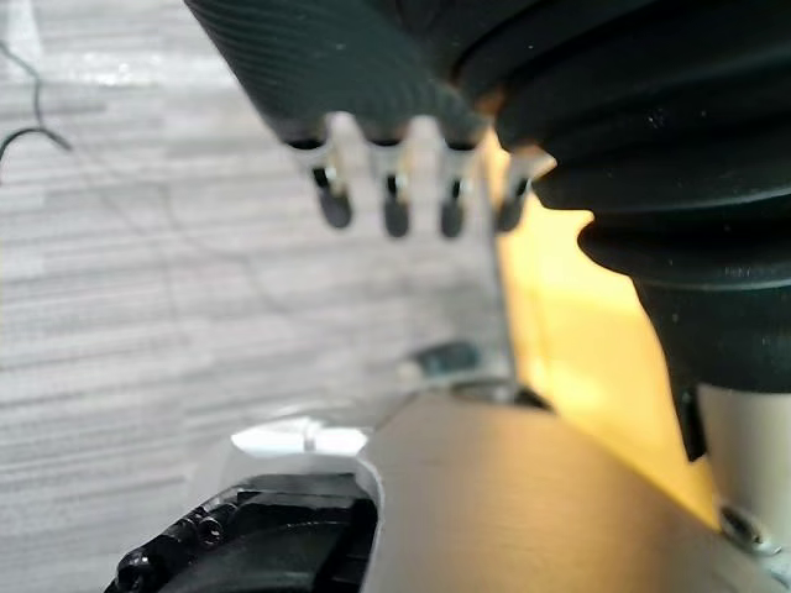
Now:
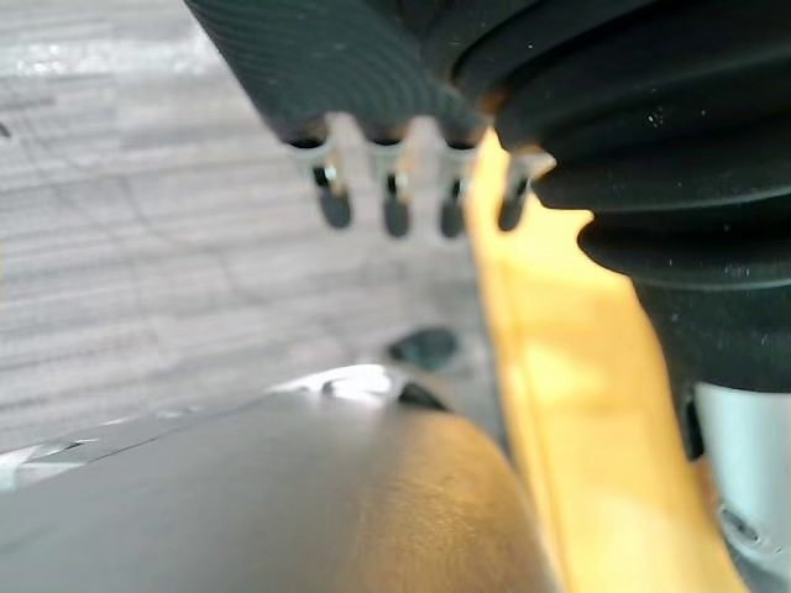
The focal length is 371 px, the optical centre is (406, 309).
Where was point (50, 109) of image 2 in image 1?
[99, 116]
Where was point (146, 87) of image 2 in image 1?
[192, 99]
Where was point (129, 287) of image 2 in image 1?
[167, 289]
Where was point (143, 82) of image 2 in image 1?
[190, 94]
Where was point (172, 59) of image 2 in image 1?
[218, 73]
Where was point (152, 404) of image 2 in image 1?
[184, 403]
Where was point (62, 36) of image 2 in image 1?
[113, 46]
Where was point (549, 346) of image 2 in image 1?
[575, 369]
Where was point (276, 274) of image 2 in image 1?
[306, 284]
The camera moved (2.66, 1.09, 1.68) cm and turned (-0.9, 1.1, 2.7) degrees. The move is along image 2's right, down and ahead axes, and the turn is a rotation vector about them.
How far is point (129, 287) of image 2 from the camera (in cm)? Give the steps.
In image 1: (167, 289)
Lens distortion: small
Without the rotation = (167, 289) rotated by (0.9, -1.1, -2.7) degrees = (156, 294)
Disparity in x = 156 − 129 = 27 px
Pixels from centre = 156 − 406 = -250 px
Depth = (focal length × move right − pixels from centre × move ahead) / disparity = (371 × 2.66 − (-250) × 1.68) / 27 = (986.86 − (-420)) / 27 = 1406.86 / 27 = 52.1 cm
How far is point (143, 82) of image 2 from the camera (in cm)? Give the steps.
In image 1: (190, 94)
Lens distortion: small
Without the rotation = (190, 94) rotated by (0.9, -1.1, -2.7) degrees = (168, 94)
Disparity in x = 168 − 143 = 25 px
Pixels from centre = 168 − 406 = -238 px
Depth = (focal length × move right − pixels from centre × move ahead) / disparity = (371 × 2.66 − (-238) × 1.68) / 25 = (986.86 − (-399.84)) / 25 = 1386.7 / 25 = 55.5 cm
